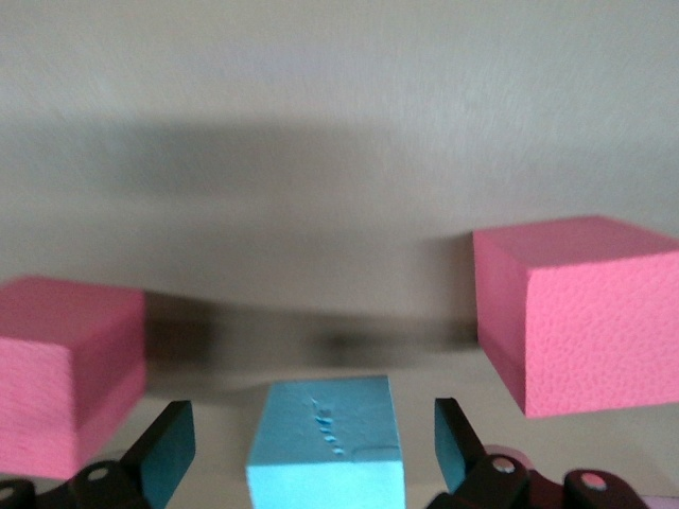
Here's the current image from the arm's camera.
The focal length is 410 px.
(1) With the camera looking straight north, which compass direction, east or west, leads from the light blue block seen at (326, 448) toward the small matte hot-pink foam cube seen at (578, 294)?
Solution: east
(2) Going left to right through the image, is the small matte hot-pink foam cube seen at (578, 294) the first of the small matte hot-pink foam cube seen at (578, 294) and the light blue block seen at (326, 448) you would count?
Solution: no
(3) Which of the light blue block seen at (326, 448) or the small matte hot-pink foam cube seen at (578, 294) would a wiper moving upward from the image's bottom border reach sooner?
Solution: the light blue block
